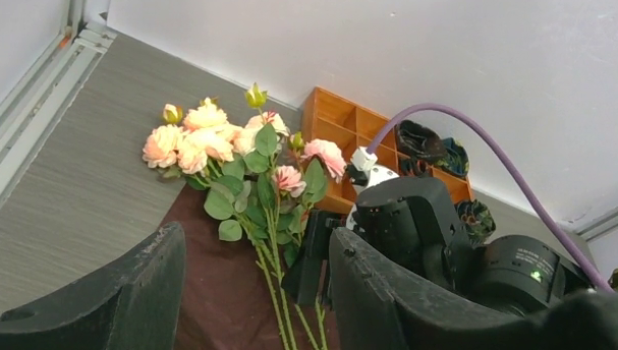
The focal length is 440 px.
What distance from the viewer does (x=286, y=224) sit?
62.4 centimetres

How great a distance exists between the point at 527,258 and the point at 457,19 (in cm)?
51.4

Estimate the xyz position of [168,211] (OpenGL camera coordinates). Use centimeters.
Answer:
(-19.0, -4.9, -57.5)

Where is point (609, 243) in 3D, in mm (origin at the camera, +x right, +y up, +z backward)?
(666, -154, -1046)

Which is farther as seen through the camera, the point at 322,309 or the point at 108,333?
the point at 322,309

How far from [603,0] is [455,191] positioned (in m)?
0.375

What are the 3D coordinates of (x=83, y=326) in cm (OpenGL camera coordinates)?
(-3.4, -2.3, -6.3)

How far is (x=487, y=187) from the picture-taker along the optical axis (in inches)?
39.27

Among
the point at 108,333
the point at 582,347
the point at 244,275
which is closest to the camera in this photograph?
the point at 582,347

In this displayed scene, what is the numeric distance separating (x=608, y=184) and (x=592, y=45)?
367 mm

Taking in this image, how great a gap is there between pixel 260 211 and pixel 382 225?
0.948ft

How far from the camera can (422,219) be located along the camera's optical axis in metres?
0.339

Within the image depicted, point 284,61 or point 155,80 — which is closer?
point 155,80

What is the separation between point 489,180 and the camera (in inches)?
38.98

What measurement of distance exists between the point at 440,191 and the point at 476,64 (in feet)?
1.741

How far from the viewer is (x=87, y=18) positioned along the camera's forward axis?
2.431 feet

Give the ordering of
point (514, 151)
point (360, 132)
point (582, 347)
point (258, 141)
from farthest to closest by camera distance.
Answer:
point (514, 151), point (360, 132), point (258, 141), point (582, 347)

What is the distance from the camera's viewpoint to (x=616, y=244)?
103.0 cm

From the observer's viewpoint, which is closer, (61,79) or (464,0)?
(61,79)

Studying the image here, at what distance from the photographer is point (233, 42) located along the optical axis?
776 millimetres

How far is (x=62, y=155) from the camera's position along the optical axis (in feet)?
1.796

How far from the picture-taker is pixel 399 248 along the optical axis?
0.350 m

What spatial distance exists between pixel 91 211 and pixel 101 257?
0.065 metres
